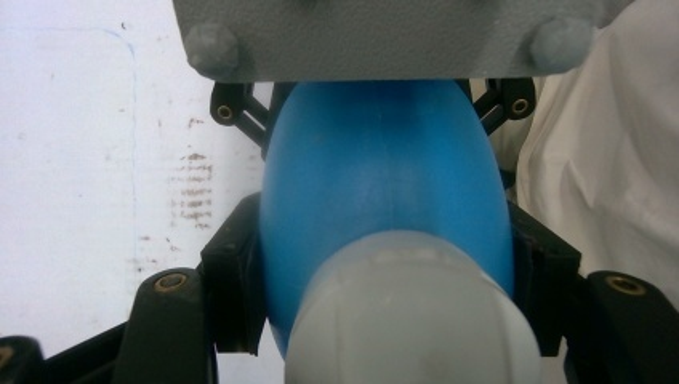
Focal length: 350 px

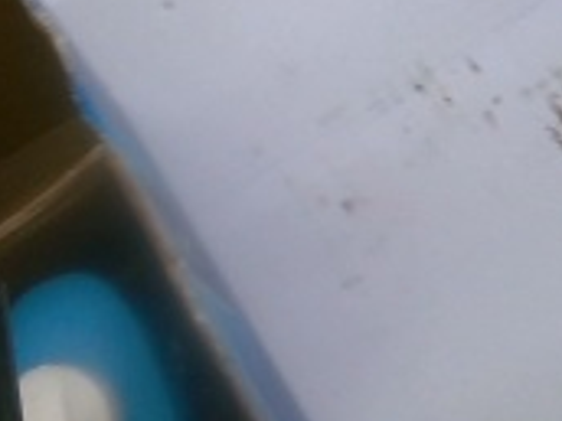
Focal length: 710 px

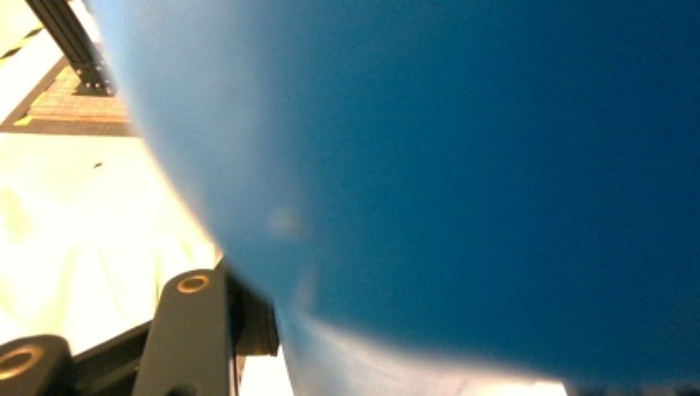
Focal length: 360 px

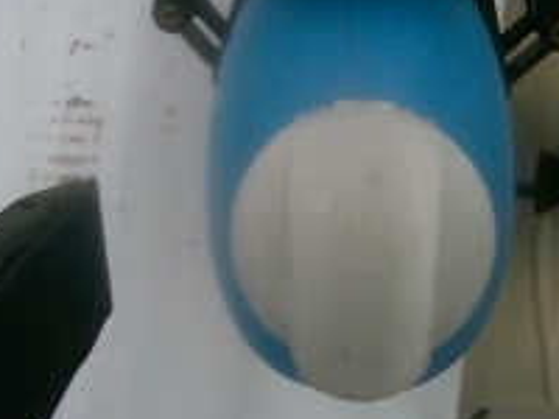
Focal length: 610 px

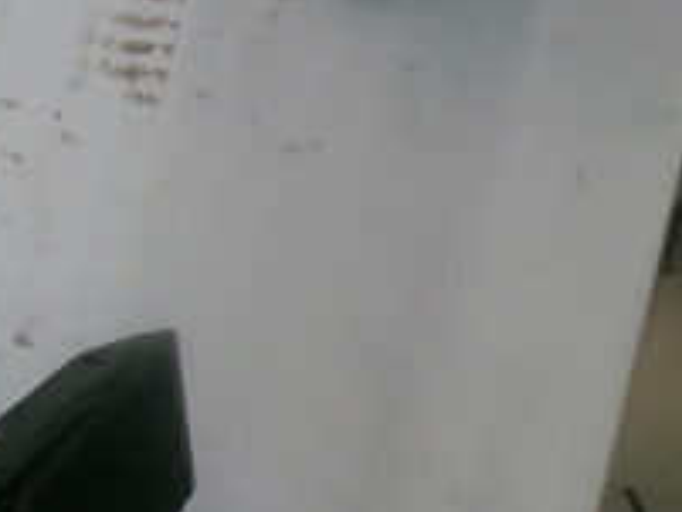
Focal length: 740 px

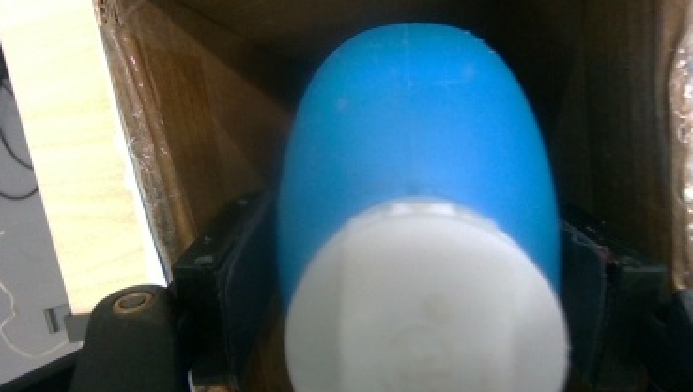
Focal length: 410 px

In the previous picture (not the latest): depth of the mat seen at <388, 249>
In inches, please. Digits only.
12.7
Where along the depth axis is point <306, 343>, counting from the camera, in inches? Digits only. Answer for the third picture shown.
3.1
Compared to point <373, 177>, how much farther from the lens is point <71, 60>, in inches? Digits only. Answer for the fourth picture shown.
11.2
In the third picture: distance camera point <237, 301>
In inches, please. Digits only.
3.2
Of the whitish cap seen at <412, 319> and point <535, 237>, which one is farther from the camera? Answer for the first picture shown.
point <535, 237>
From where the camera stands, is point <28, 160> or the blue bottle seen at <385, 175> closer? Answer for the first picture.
blue bottle seen at <385, 175>
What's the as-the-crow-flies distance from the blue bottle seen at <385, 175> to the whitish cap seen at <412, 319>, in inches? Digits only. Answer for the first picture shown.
1.2
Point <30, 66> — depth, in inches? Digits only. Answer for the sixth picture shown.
11.3
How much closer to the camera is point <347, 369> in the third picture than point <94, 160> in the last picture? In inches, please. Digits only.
8.5
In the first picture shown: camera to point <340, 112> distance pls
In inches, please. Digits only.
3.0
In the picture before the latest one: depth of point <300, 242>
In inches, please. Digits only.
12.9
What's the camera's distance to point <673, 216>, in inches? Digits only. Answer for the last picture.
2.7
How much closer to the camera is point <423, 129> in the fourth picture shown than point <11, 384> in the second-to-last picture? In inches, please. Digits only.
10.4
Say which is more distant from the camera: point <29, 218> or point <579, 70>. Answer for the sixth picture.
point <29, 218>
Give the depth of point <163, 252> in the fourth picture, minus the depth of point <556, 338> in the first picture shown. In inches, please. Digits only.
11.3
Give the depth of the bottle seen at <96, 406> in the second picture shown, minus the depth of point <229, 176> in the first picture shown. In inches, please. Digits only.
-6.1
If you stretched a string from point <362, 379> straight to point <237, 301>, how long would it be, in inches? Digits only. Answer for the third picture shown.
1.3
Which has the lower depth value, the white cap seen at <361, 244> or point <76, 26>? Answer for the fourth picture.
white cap seen at <361, 244>
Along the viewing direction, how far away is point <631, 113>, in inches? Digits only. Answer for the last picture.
3.0
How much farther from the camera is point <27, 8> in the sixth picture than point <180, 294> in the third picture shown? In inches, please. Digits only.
8.1
